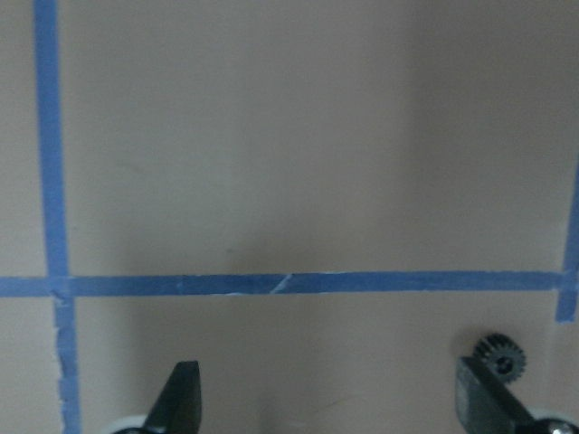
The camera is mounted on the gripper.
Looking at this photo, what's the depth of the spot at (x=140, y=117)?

18.6 cm

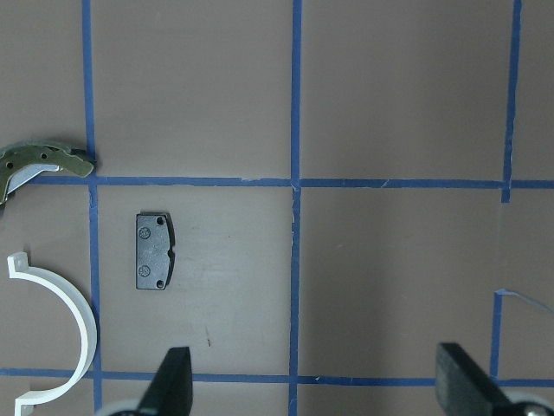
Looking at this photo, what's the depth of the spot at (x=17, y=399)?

48.1 cm

